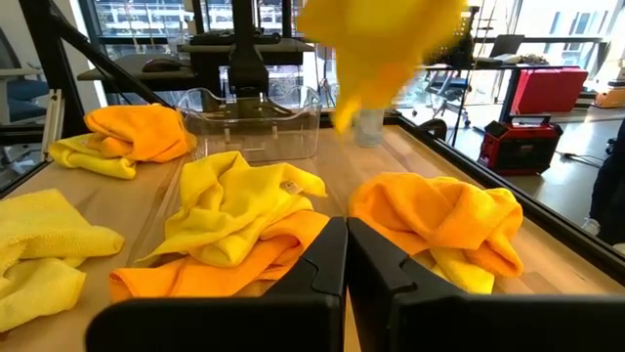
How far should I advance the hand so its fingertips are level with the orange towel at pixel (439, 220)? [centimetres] Roughly 20.0 centimetres
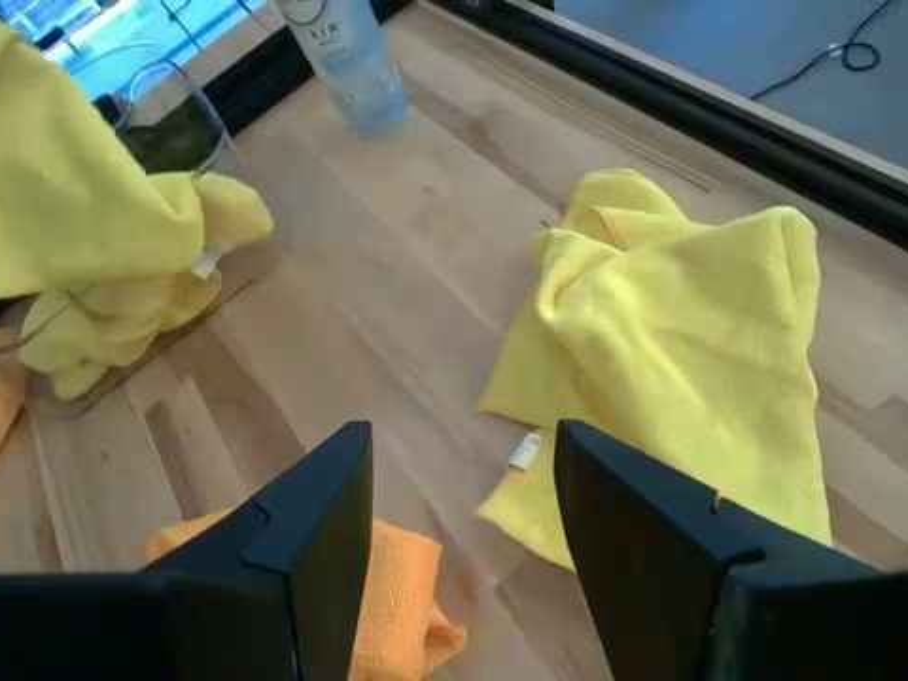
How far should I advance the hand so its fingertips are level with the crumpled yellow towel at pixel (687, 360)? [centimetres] Roughly 17.9 centimetres
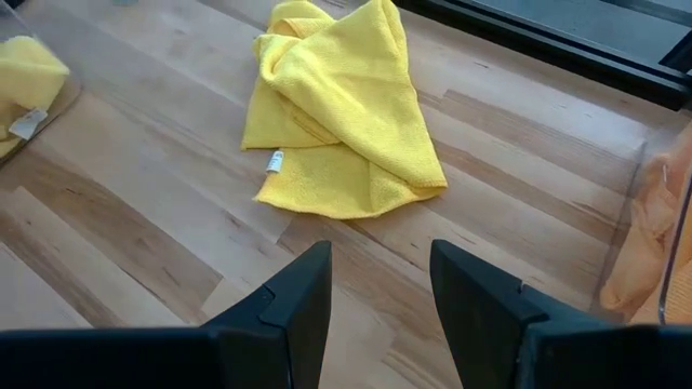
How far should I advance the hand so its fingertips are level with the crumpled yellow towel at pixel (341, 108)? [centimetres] Roughly 20.2 centimetres
